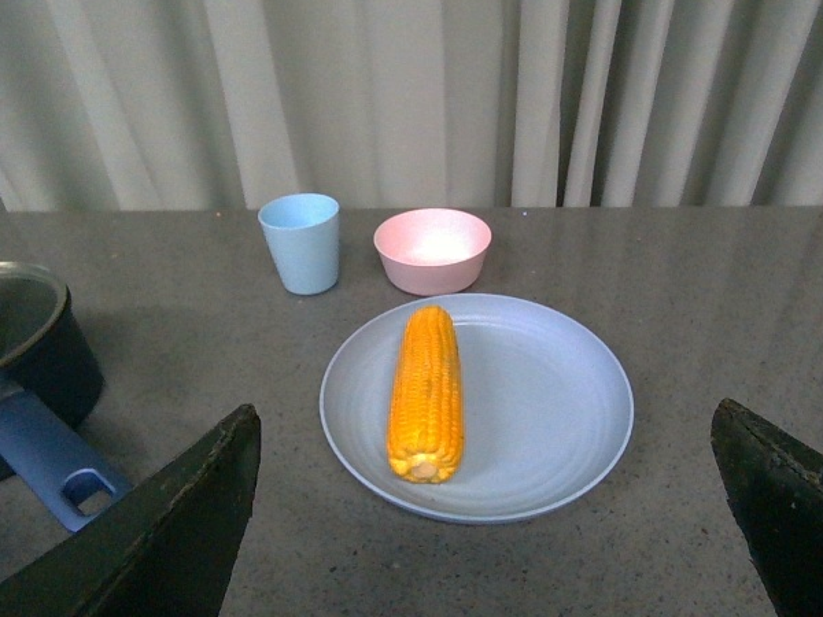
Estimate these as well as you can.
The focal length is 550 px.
Query: Quick one: lateral offset from the jaws to the plate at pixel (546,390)? Give it in cm. Answer in JSON. Positive means right.
Result: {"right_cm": 7.4}
Query: The corn: how far in front of the fingers, along the direction the hand points? Give it in cm. Answer in JSON.
Result: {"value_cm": 17.9}
Query: On the wrist camera, does the arm need to shift up or down to be pointed dead at the corn? Answer in JSON.
Result: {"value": "down"}
Query: For alignment with the corn, what lateral step should the arm take? Give it in cm. Answer in JSON. Count right as positive.
Result: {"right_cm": -1.7}
Query: Give the along-axis distance from the fingertip plane to the cup at pixel (316,259). Give it in cm. Answer in JSON.
Result: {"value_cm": 39.1}
Query: Sideways, where's the cup at pixel (316,259) compared to the fingertips? Give it in cm. Answer in JSON. Positive means right.
Result: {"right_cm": -12.7}
